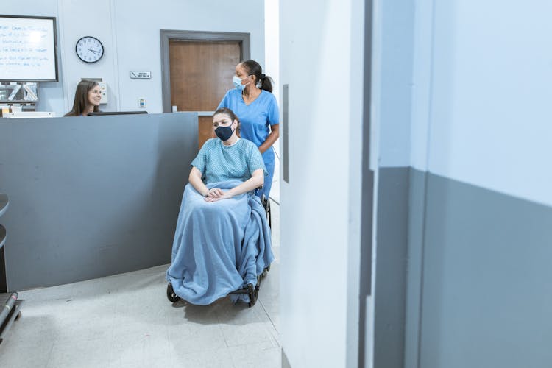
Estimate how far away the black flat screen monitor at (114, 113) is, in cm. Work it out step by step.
Edge pixels: (88, 113), (148, 112)
Physical size ≈ 34.8 cm
Size in the image = √((148 - 88)² + (113 - 112)²) = 60 px
Focal length ≈ 460 px
Depth = focal length · physical size / size in the image = 460 · 34.8 / 60 = 266.8 cm
